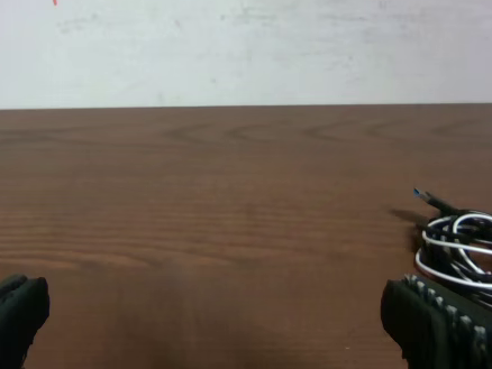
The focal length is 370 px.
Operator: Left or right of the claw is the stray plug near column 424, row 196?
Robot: Right.
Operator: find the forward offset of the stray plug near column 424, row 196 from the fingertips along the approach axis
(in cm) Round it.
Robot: 25 cm.
